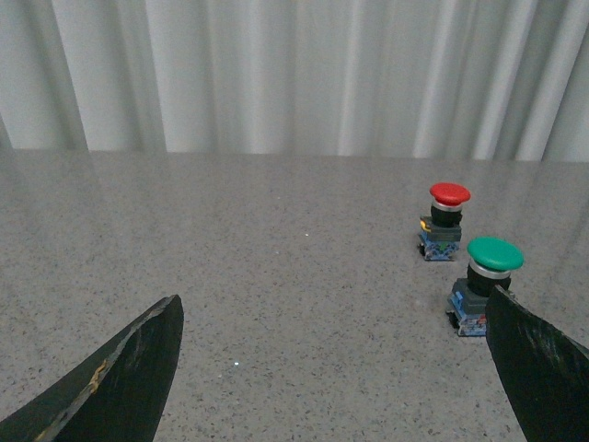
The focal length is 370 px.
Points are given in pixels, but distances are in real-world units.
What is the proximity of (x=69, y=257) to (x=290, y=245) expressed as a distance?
0.771ft

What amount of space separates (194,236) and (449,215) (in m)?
0.28

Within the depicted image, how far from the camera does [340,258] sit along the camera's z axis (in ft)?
1.28

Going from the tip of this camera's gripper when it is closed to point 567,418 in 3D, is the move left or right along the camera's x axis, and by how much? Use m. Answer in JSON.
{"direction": "right", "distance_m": 0.046}

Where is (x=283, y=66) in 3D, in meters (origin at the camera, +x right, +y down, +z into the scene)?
(-0.017, -0.274, 0.627)

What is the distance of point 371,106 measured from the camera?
65.5cm

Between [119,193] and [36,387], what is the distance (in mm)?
330

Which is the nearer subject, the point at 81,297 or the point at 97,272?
the point at 81,297

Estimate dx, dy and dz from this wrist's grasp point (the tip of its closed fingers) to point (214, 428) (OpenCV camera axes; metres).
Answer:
(-0.058, 0.103, 0.124)

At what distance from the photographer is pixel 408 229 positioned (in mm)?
445

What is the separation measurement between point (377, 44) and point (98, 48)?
0.47 m

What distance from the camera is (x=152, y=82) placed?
0.64 m

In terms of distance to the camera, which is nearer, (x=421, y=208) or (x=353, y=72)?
(x=421, y=208)

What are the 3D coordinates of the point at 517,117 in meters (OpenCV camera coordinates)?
(0.409, -0.200, 0.665)

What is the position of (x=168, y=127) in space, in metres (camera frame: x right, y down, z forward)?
(-0.226, -0.179, 0.661)

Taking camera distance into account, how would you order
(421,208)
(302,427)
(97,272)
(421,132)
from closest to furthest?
1. (302,427)
2. (97,272)
3. (421,208)
4. (421,132)

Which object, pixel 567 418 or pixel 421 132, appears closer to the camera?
pixel 567 418

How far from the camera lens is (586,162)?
675mm

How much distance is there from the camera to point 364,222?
461 mm

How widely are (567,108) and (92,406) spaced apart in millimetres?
812

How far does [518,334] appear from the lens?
0.09 metres

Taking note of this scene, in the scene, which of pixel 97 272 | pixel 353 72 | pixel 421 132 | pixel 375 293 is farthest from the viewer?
pixel 421 132

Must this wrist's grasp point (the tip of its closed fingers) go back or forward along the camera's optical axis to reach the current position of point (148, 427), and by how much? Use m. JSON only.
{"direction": "back", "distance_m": 0.019}

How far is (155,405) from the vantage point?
85mm

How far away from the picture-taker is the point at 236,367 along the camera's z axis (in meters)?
0.27

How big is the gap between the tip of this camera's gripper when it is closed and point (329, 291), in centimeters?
24.5

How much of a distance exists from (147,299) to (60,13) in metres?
0.53
